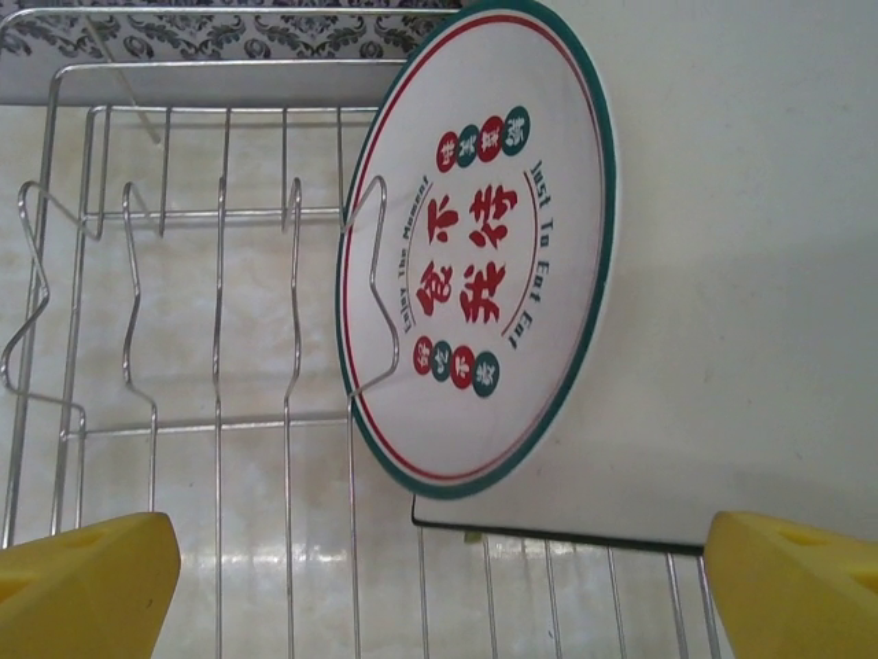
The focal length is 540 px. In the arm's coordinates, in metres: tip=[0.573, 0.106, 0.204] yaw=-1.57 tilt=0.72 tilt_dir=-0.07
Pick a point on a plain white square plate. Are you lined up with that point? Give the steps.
Plain white square plate: pixel (727, 275)
Spot straight below the gripper: (418, 506)
Gap right in the image ~ 0.074 m
Gap up in the image ~ 0.060 m
Image right, in the arm's axes = (cos(yaw), sin(yaw)) = (cos(-1.57), sin(-1.57)) = (0.001, -1.000)
Image up, in the arm's axes = (-sin(yaw), cos(yaw)) = (1.000, 0.001)
Move = gap right * image right + gap up * image up = 0.074 * (0.001, -1.000) + 0.060 * (1.000, 0.001) = (0.060, -0.074) m
New position = tip + move = (0.573, 0.106) + (0.060, -0.074) = (0.633, 0.032) m
Distance to move = sqrt(0.060**2 + (-0.074)**2) = 0.095 m
Lined up (within 0.02 m)? 0.095 >= 0.02, so no
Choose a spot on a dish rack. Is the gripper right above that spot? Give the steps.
Dish rack: pixel (220, 275)
Spot straight below the gripper: (418, 506)
Gap right in the image ~ -0.108 m
Gap up in the image ~ 0.118 m
Image right, in the arm's axes = (cos(yaw), sin(yaw)) = (cos(-1.57), sin(-1.57)) = (0.001, -1.000)
Image up, in the arm's axes = (-sin(yaw), cos(yaw)) = (1.000, 0.001)
Move = gap right * image right + gap up * image up = -0.108 * (0.001, -1.000) + 0.118 * (1.000, 0.001) = (0.118, 0.108) m
New position = tip + move = (0.573, 0.106) + (0.118, 0.108) = (0.691, 0.214) m
Distance to move = sqrt(0.118**2 + 0.108**2) = 0.160 m
Lined up (within 0.02 m)? 0.160 >= 0.02, so no
